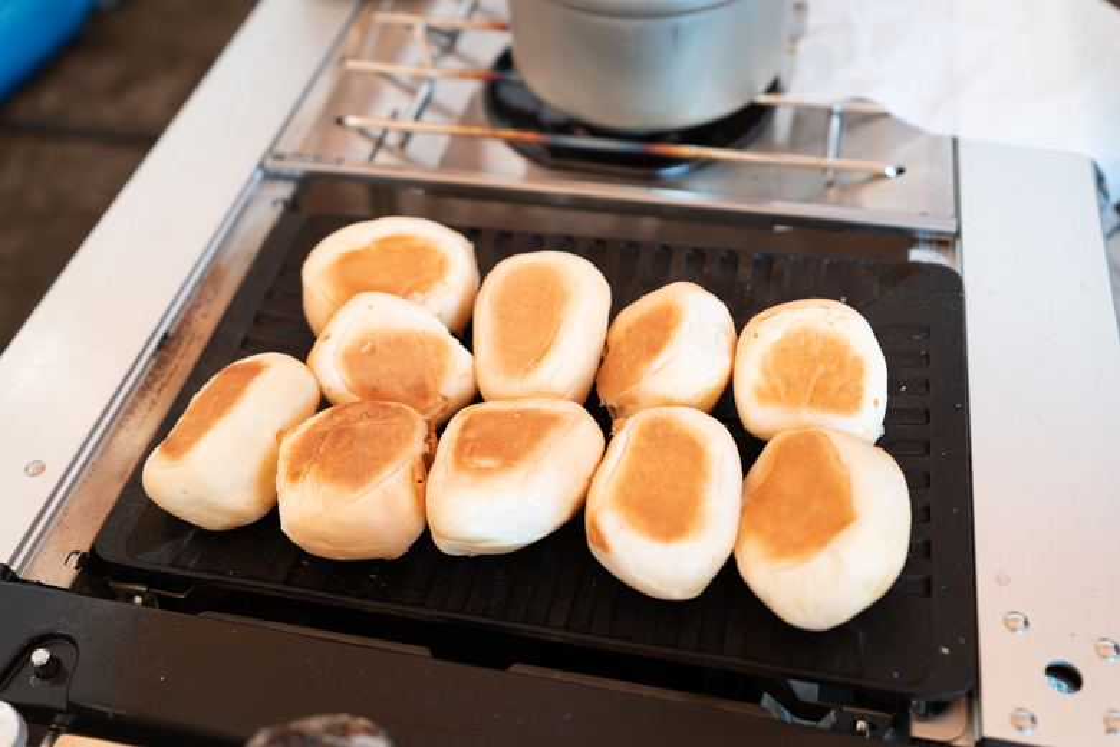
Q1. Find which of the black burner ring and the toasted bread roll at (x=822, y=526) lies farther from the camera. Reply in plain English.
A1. Between the toasted bread roll at (x=822, y=526) and the black burner ring, the one that lies farther from the camera is the black burner ring.

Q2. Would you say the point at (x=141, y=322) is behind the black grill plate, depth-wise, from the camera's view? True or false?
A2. True

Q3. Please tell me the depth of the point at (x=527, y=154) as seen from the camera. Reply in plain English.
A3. The point at (x=527, y=154) appears at a camera distance of 0.652 m.

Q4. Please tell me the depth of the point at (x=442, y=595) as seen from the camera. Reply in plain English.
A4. The camera is separated from the point at (x=442, y=595) by 0.450 m.

